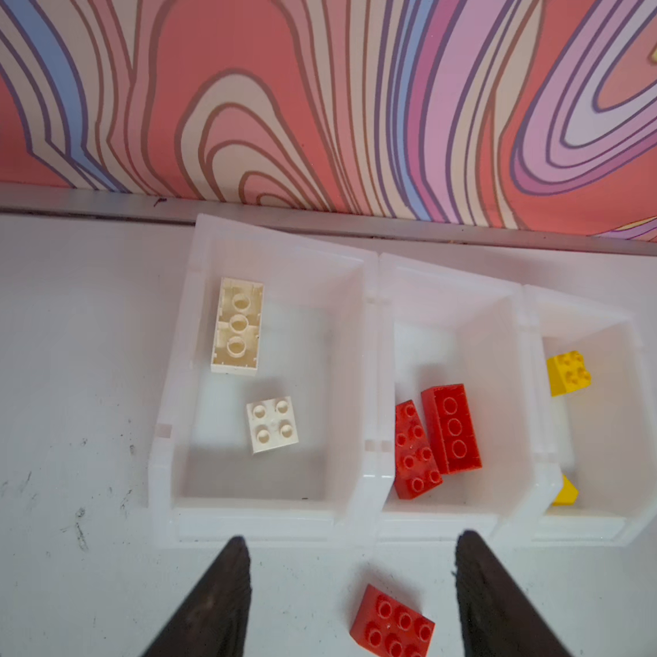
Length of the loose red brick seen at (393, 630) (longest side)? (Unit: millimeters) close to 52 millimeters
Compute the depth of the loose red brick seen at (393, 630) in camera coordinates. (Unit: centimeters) 25.7 centimeters from the camera.
